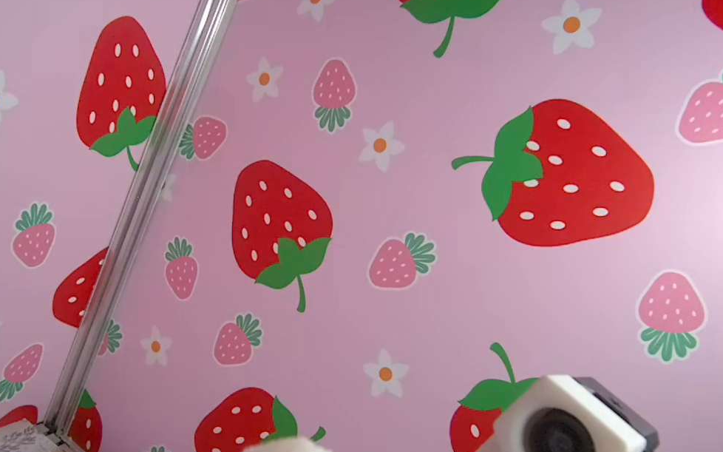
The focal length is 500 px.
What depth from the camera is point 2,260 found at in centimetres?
60.0

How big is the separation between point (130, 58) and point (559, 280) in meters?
0.628

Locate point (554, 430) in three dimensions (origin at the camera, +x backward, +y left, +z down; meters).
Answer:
(-0.187, -0.068, 0.070)

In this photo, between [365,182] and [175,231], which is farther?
[175,231]

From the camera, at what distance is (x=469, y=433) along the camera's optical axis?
0.649m

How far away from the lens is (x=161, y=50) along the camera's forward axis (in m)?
0.716

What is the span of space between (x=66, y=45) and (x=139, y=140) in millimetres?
184

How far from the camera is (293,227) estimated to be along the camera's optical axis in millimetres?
719

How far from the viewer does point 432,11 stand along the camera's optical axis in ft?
2.248

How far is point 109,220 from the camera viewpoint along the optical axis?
74.5cm

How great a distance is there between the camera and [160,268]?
772 millimetres

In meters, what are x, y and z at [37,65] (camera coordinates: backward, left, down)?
(-0.550, 0.386, -0.178)

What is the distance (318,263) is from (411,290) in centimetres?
13.5

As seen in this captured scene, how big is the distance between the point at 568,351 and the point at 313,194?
0.377 metres

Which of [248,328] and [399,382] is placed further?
[248,328]

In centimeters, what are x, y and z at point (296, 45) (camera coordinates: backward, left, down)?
(-73.2, 10.2, -24.6)

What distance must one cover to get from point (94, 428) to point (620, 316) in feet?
2.665

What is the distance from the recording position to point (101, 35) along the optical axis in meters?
0.613

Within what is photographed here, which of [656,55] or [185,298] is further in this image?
[185,298]

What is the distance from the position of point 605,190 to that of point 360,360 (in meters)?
0.362

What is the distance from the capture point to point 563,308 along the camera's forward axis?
631 mm
